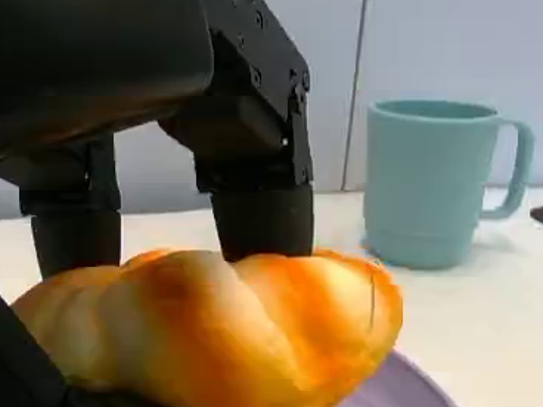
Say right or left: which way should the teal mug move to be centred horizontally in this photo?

left

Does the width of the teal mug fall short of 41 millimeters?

no

